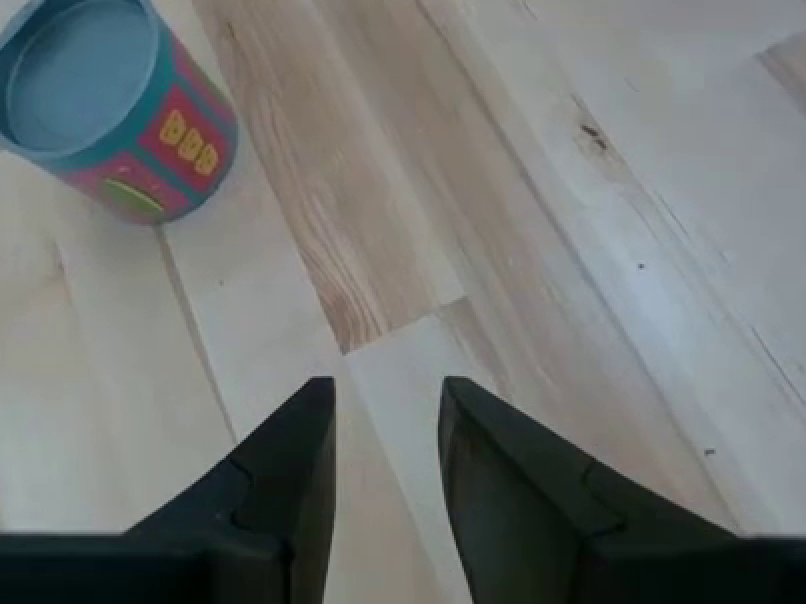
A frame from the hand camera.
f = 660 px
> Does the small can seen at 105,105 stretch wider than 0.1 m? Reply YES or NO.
NO
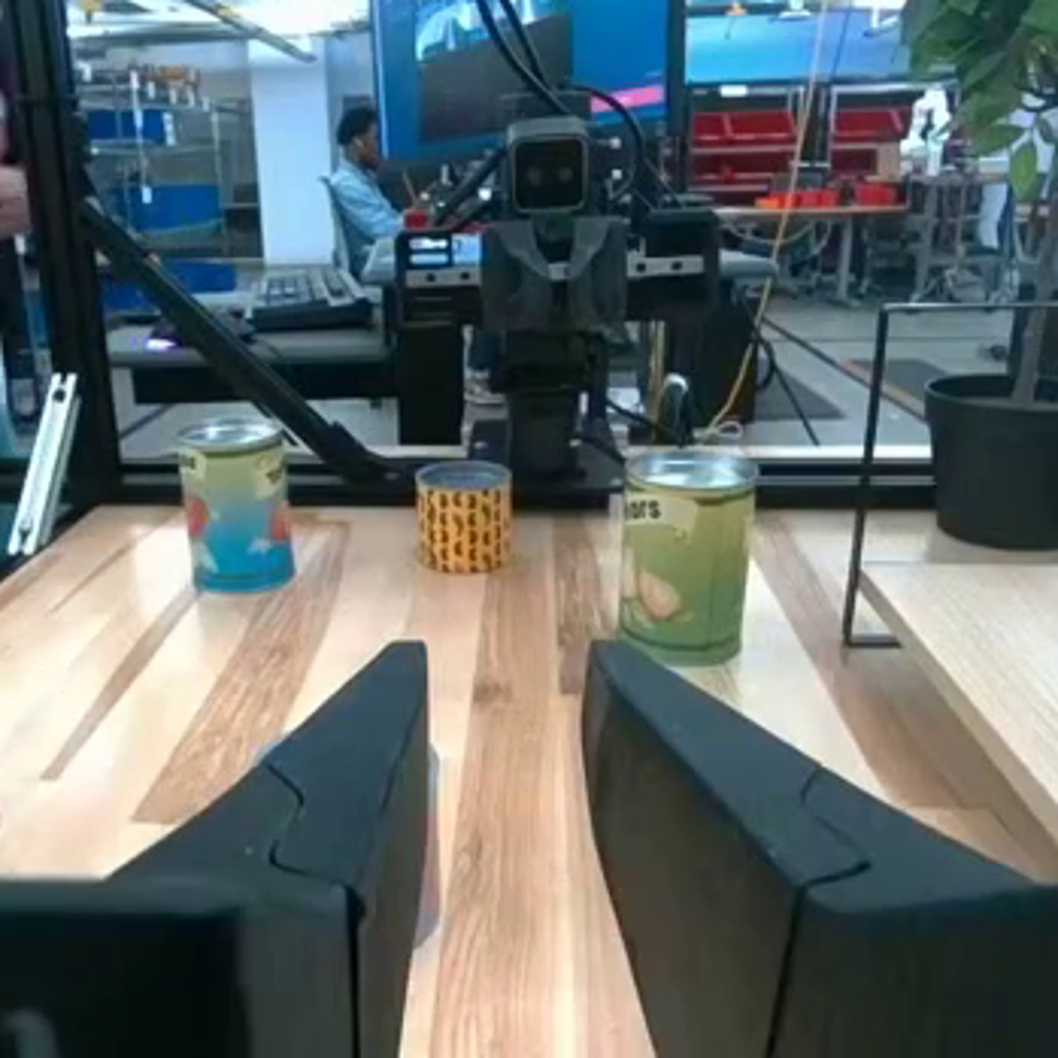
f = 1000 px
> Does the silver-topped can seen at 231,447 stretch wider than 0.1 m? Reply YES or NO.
NO
